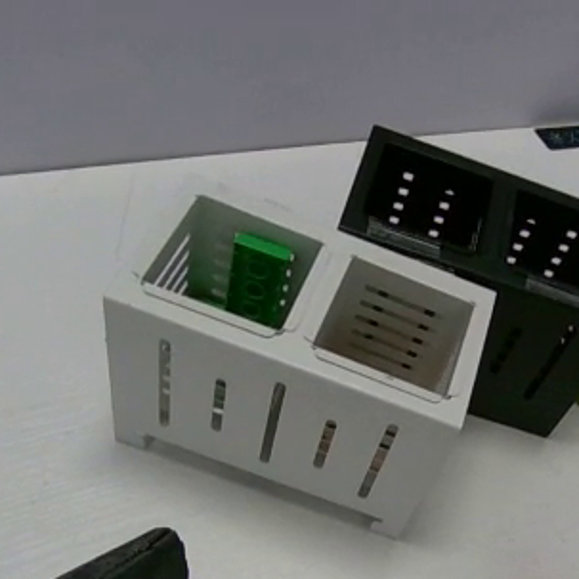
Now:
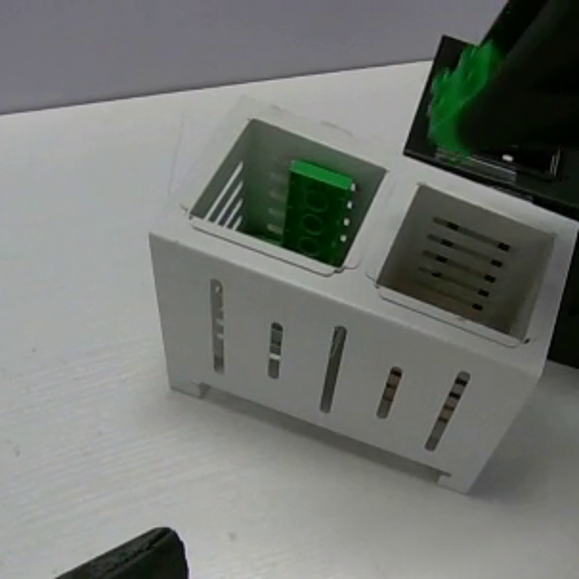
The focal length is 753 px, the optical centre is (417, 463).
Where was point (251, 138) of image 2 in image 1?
[198, 212]
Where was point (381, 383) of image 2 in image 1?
[317, 435]
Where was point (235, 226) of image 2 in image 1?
[182, 290]
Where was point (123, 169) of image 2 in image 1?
[72, 234]
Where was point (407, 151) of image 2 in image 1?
[342, 227]
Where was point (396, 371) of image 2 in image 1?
[331, 424]
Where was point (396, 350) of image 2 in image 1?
[331, 405]
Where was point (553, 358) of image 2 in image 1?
[474, 413]
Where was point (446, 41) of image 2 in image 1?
[377, 129]
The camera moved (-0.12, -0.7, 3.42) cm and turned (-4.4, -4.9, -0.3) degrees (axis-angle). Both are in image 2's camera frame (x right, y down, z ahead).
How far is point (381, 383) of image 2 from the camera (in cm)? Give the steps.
In image 1: (317, 435)
Lens distortion: small
Without the rotation = (317, 435) rotated by (4.4, 4.9, 0.3) degrees = (382, 377)
Disparity in y = 377 - 383 = -6 px, too small to triangulate
Estimated depth ≈ 38.1 cm
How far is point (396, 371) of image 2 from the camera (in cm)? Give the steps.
In image 1: (331, 424)
Lens distortion: small
Without the rotation = (331, 424) rotated by (4.4, 4.9, 0.3) degrees = (396, 366)
Disparity in y = 366 - 371 = -5 px, too small to triangulate
Estimated depth ≈ 37.7 cm
